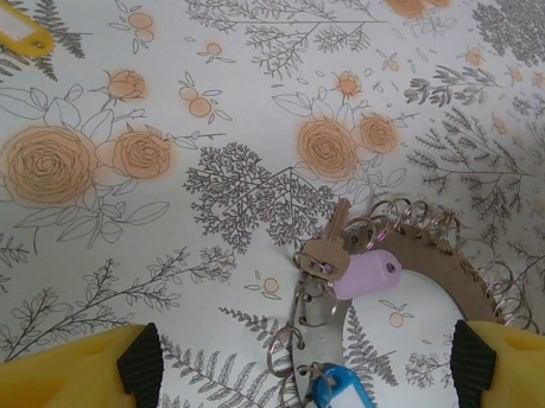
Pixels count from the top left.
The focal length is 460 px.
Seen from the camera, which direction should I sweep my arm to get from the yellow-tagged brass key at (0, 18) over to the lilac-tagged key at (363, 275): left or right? Right
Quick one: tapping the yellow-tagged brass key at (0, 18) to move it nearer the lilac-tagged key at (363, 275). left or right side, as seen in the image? Left
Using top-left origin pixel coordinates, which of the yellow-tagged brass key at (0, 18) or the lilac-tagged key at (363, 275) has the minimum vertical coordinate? The yellow-tagged brass key
